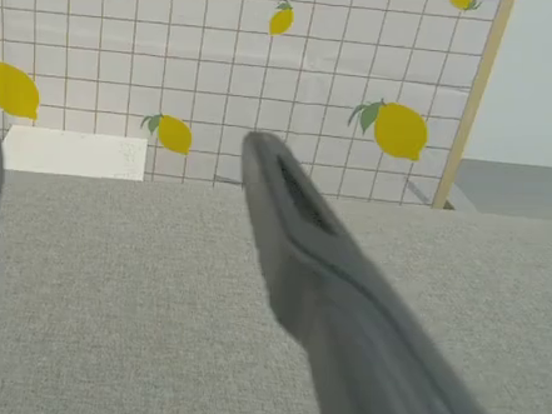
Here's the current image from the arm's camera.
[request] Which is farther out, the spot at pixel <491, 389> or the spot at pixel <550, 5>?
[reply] The spot at pixel <550, 5>.
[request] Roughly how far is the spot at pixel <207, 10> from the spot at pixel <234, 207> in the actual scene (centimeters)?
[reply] Approximately 48.3 cm.
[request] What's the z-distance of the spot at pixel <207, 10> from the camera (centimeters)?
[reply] Approximately 82.9 cm.
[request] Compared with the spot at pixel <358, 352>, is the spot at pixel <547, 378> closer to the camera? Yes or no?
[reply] No.
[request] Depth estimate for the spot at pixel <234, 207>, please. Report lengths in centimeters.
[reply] Approximately 43.3 cm.
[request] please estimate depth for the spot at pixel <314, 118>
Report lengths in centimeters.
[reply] Approximately 94.3 cm.
